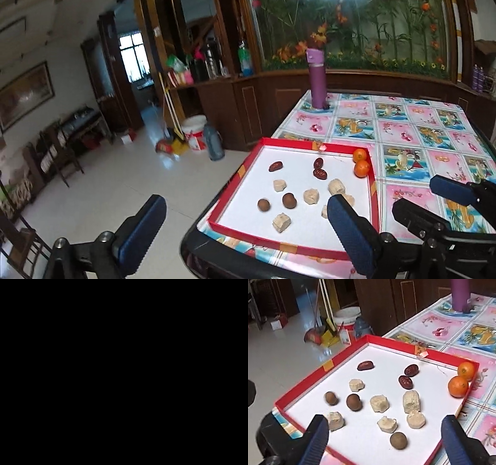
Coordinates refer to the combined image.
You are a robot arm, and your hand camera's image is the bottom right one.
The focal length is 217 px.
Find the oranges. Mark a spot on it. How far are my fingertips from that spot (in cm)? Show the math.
Where the fingertips would meet: pixel (386, 421), depth ≈ 12.9 cm
Oranges: pixel (458, 386), depth ≈ 31.2 cm
Forward = object depth - fingertip depth = 31.2 - 12.9 = 18.3 cm
Right of the fingertips ≈ 11.0 cm
Down from the fingertips ≈ 0.2 cm
Total distance = √(forward² + right² + down²) = √(18.3² + 11.0² + 0.2²) = 21.4 cm
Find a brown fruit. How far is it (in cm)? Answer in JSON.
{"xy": [399, 441], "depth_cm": 25.6}
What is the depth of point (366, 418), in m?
0.32
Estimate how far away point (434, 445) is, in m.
0.26
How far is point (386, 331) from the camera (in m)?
1.86
